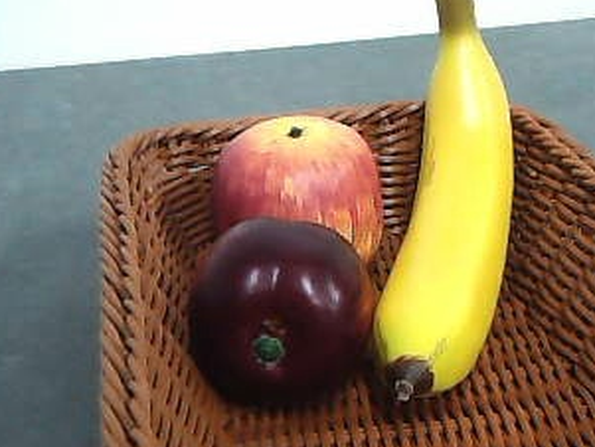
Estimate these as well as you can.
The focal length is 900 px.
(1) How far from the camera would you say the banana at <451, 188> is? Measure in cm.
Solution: 35.6 cm or so.
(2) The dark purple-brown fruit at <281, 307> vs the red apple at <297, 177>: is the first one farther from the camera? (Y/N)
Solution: N
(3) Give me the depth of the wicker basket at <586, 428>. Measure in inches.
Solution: The camera is 11.9 in from the wicker basket at <586, 428>.
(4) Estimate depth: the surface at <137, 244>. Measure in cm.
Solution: Roughly 31.3 cm from the viewpoint.
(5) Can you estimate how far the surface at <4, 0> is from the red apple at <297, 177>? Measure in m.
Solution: The distance is about 0.417 m.
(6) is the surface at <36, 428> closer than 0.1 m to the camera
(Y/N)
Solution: N
